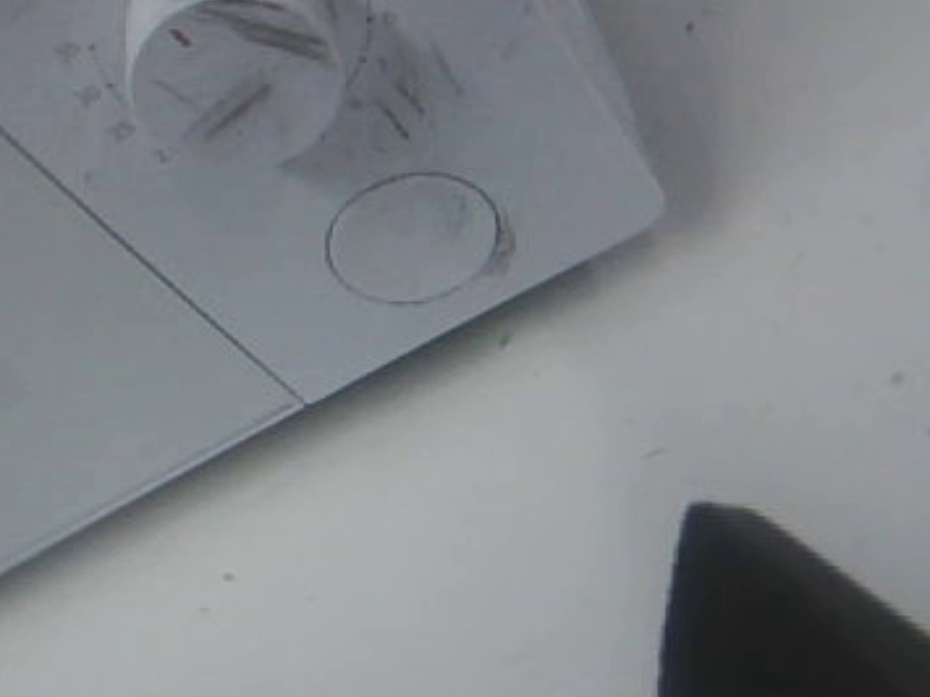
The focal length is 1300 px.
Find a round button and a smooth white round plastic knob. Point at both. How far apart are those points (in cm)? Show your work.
Round button: at (412, 237), depth ≈ 26.5 cm
Smooth white round plastic knob: at (231, 37), depth ≈ 21.1 cm
Gap in the image plane ≈ 4.6 cm
Depth gap = 26.5 − 21.1 = 5.4 cm
Straight-line distance = √(gap in the image plane² + depth gap²) = √(4.6² + 5.4²) = 7.1 cm
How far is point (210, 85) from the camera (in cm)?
21.6
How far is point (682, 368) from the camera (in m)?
0.267
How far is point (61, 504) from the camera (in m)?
0.312
